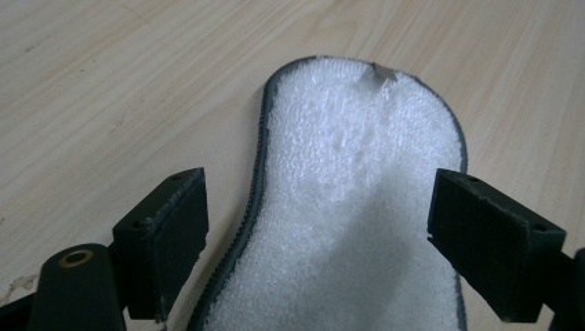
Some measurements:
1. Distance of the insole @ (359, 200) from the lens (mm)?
132 mm.
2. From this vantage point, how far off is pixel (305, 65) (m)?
0.152 m.
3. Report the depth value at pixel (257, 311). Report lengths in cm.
10.9 cm.
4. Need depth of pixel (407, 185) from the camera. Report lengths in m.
0.136 m.
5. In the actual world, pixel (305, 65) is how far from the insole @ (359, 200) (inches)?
2.9 in.
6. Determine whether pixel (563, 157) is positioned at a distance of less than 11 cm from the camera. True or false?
False.
